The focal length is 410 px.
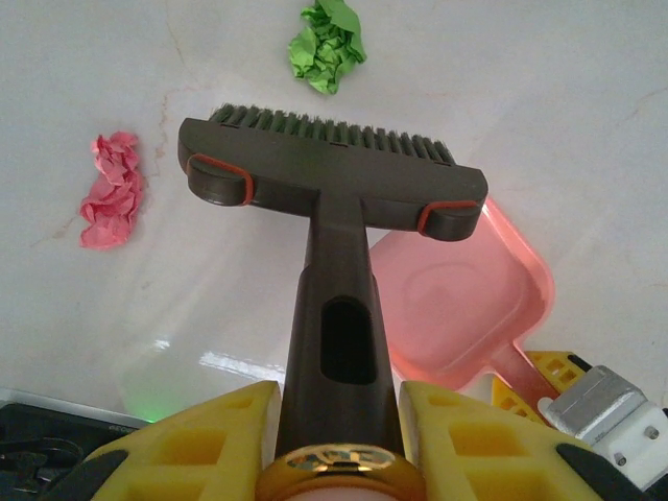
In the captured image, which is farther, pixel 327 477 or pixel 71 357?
pixel 71 357

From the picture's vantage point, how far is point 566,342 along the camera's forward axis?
348mm

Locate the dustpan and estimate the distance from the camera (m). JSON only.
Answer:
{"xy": [459, 303], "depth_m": 0.333}

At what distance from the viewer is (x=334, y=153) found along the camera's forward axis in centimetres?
18.7

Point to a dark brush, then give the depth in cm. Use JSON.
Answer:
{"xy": [334, 177], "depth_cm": 17.1}

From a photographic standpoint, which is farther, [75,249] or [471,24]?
[471,24]

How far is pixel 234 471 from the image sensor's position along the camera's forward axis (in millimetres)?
60

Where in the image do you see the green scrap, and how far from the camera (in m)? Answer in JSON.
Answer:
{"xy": [329, 44], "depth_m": 0.279}

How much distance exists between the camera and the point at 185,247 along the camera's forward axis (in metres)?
0.30

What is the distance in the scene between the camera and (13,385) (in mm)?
292

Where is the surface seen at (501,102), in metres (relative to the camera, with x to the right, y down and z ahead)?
(0.132, -0.116, 0.322)

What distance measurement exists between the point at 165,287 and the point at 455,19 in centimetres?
29.7

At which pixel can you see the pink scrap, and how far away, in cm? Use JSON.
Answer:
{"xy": [110, 190], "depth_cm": 27.7}

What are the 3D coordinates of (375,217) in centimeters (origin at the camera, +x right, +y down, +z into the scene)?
(1.7, -1.3, 16.8)

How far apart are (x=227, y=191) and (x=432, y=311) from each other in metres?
0.22

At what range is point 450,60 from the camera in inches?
12.33

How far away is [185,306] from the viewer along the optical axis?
0.993ft

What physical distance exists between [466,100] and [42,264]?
335 millimetres

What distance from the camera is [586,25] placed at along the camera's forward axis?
32.6 centimetres

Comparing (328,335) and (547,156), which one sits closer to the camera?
(328,335)

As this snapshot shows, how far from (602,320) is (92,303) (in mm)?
411
